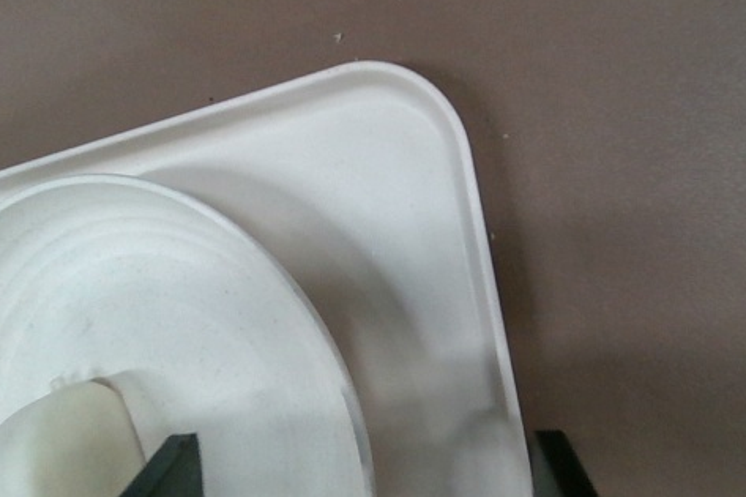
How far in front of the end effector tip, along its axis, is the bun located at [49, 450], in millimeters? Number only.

27

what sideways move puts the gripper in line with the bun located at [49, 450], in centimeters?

left 10.2

